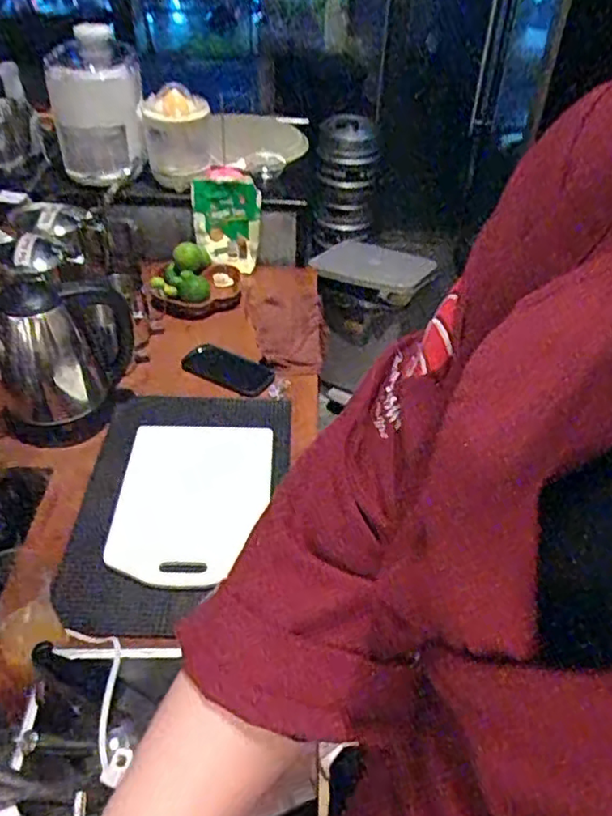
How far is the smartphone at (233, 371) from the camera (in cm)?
118.4
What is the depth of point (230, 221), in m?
1.399
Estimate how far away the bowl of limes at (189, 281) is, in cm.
133.9
